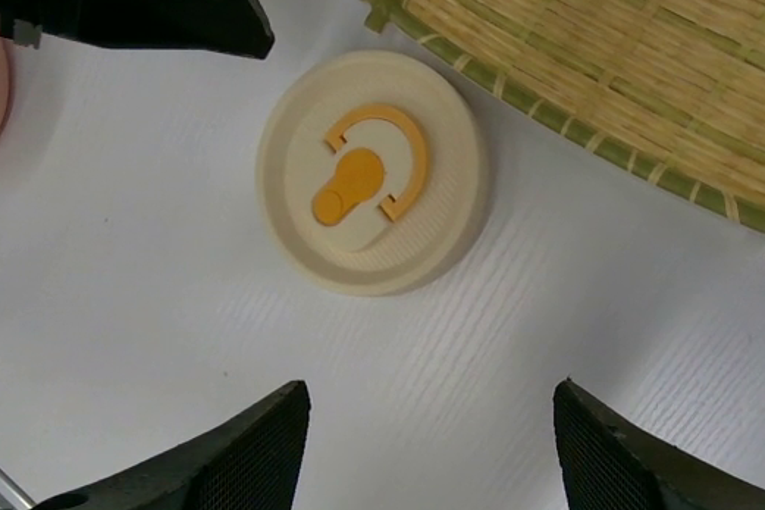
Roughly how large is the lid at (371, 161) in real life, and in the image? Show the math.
Actual span ≈ 11.3 cm
Endpoints: (371, 52), (371, 294)
Span in the image = 294 − 52 = 242 px
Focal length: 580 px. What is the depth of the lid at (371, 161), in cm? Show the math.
Depth = focal length × actual span / span in the image = 580 × 11.3 / 242 = 27.1 cm
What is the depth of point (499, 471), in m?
0.279
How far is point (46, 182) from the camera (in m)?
0.348
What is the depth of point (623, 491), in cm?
9.4
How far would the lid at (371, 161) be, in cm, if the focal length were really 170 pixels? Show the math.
Depth = focal length × actual span / span in the image = 170 × 11.3 / 242 = 7.9 cm
